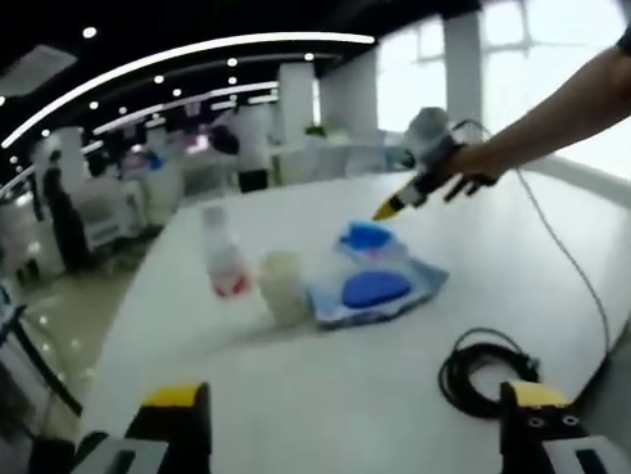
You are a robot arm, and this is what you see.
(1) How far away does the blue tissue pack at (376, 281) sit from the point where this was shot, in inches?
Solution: Approx. 16.8 inches
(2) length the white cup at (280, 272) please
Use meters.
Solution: Approx. 0.103 meters
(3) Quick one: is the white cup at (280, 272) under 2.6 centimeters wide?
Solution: No
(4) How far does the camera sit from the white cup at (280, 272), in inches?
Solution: Approx. 13.0 inches
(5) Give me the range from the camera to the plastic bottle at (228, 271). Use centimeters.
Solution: Approx. 30.2 centimeters
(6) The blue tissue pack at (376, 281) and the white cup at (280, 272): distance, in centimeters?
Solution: Approx. 16.0 centimeters
